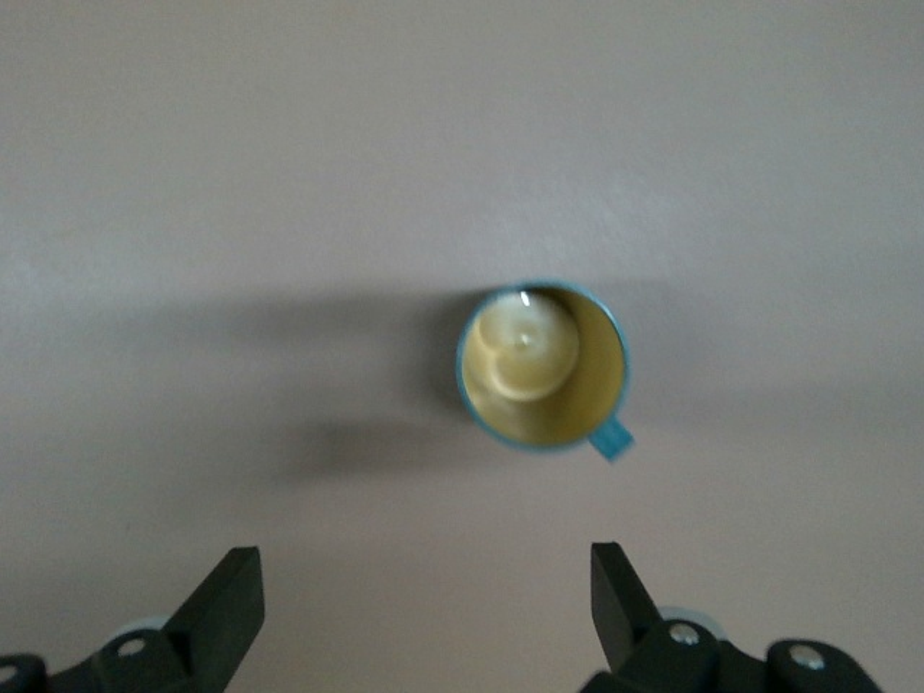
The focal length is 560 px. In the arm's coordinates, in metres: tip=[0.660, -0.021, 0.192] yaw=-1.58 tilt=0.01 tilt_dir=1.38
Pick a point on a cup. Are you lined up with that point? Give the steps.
Cup: pixel (540, 354)
Spot straight below the gripper: (450, 406)
Offset right in the picture: about 0.058 m
Offset up in the picture: about 0.034 m
Picture right, in the arm's axes = (cos(yaw), sin(yaw)) = (cos(-1.58), sin(-1.58)) = (-0.009, -1.000)
Picture up, in the arm's axes = (-sin(yaw), cos(yaw)) = (1.000, -0.009)
Move = offset right * picture right + offset up * picture up = 0.058 * (-0.009, -1.000) + 0.034 * (1.000, -0.009) = (0.033, -0.058) m
Target = tip + move = (0.660, -0.021) + (0.033, -0.058) = (0.693, -0.079) m
Distance to move = sqrt(0.033^2 + (-0.058)^2) = 0.067 m
Lined up (within 0.02 m)? 0.067 >= 0.02, so no
